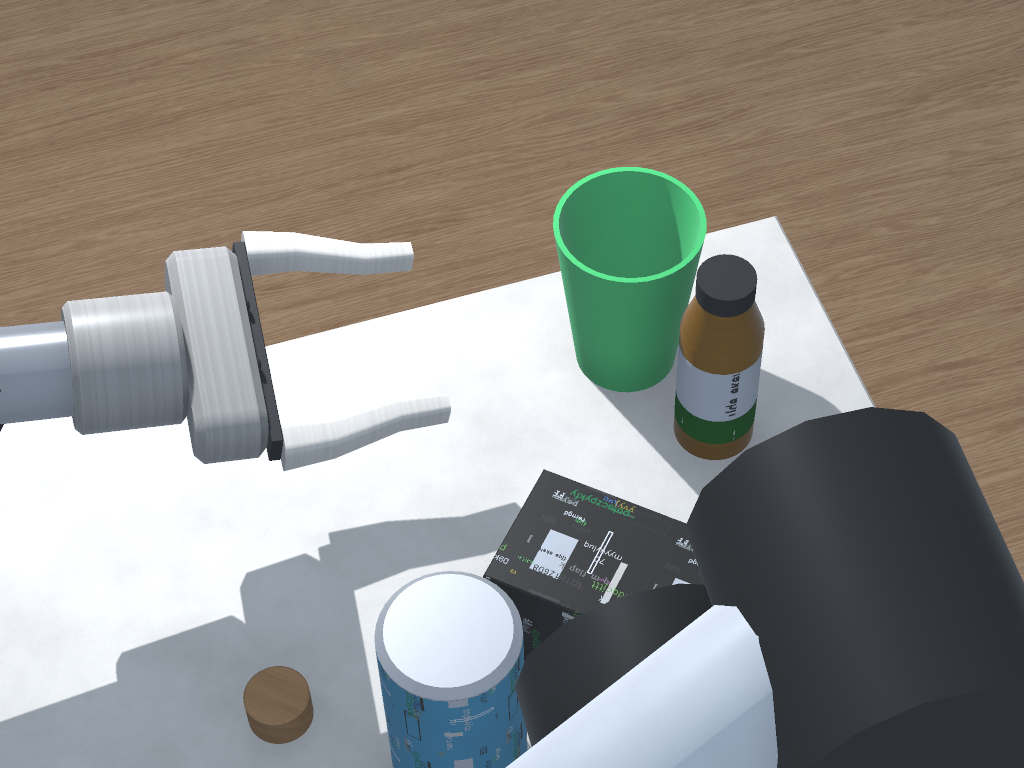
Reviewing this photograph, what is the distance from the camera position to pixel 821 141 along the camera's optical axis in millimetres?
2375

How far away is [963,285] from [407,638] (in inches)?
56.22

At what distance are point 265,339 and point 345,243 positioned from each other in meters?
1.173

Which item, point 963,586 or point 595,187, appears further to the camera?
point 595,187

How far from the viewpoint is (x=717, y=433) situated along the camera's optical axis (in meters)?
1.117

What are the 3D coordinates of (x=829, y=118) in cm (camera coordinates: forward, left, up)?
(239.6, -35.9, 30.0)

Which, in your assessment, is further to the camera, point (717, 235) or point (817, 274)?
point (817, 274)

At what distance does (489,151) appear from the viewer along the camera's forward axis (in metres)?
2.377

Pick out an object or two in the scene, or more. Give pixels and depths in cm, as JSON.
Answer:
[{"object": "cup", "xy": [628, 243], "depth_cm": 115.5}, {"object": "cylinder", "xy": [278, 704], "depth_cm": 103.0}]

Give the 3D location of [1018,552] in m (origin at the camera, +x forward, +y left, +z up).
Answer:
(2.044, -0.489, -0.163)

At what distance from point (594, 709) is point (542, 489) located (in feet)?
0.889

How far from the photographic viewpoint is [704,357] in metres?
1.069

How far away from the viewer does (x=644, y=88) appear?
2431 millimetres

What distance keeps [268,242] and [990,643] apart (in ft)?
1.542

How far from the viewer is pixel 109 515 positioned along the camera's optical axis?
3.689 feet

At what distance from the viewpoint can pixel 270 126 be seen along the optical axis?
2409 mm

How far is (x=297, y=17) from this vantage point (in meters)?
2.515

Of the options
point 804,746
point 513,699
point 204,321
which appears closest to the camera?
point 804,746
